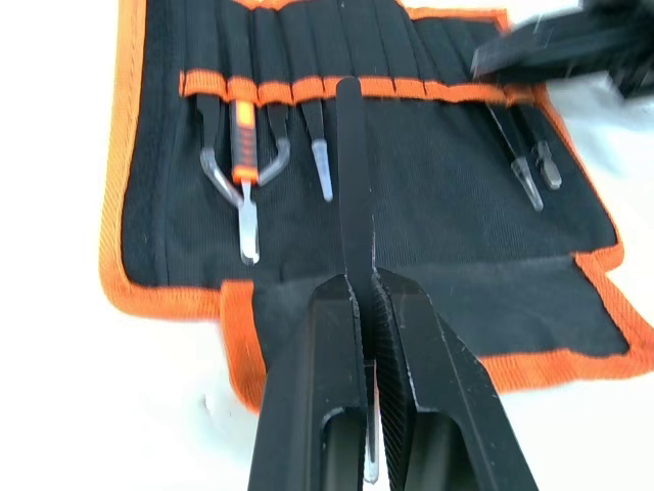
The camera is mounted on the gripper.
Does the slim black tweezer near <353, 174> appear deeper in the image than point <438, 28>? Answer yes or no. no
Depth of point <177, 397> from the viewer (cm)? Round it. roughly 12cm
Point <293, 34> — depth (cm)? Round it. roughly 19cm
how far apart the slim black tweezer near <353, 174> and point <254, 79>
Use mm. roughly 97mm
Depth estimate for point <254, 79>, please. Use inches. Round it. roughly 7in
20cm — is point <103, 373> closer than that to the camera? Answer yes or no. yes
